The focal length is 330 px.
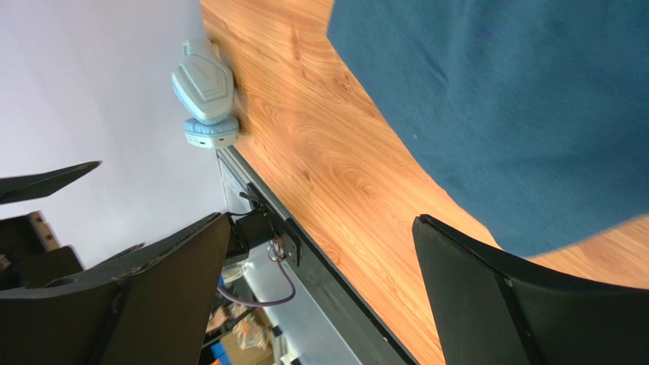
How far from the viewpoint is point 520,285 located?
0.228ft

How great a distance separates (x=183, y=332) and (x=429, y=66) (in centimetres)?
19.5

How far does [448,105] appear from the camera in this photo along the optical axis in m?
0.201

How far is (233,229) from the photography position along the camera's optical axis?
59.0 cm

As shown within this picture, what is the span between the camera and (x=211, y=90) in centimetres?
51.1

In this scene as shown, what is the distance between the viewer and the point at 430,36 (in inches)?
7.94

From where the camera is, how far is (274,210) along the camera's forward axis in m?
0.613

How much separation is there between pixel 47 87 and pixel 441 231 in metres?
0.718

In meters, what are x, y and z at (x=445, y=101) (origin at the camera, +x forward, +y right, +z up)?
(0.202, 0.078, 0.050)

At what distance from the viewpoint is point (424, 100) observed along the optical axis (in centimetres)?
21.8

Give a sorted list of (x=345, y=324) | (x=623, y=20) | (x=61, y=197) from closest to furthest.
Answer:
1. (x=623, y=20)
2. (x=345, y=324)
3. (x=61, y=197)

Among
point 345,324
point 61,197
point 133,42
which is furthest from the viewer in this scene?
point 61,197

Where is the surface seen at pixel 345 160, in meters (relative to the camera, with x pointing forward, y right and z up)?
(0.358, 0.027, 0.023)

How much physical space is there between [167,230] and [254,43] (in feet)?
2.101

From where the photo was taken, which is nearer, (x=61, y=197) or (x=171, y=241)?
(x=171, y=241)

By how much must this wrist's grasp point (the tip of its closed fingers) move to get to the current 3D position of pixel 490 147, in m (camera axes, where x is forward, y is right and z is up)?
(0.037, 0.098, 0.037)

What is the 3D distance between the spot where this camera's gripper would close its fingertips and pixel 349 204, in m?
0.236

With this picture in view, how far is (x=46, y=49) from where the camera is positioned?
1.786 ft

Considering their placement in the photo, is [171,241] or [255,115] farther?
[255,115]

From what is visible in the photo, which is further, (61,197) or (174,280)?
(61,197)

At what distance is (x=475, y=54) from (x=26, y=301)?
19.8cm

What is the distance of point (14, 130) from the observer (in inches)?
22.76

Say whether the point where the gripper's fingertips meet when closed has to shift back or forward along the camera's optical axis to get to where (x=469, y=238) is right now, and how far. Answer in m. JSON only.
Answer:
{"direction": "back", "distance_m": 0.041}

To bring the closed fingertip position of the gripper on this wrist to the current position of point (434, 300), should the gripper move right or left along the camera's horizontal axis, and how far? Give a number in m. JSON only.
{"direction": "right", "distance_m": 0.044}

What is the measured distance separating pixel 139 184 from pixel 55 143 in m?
0.187

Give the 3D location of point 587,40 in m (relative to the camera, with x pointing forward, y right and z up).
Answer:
(0.133, 0.110, 0.058)

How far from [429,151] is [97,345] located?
0.692 feet
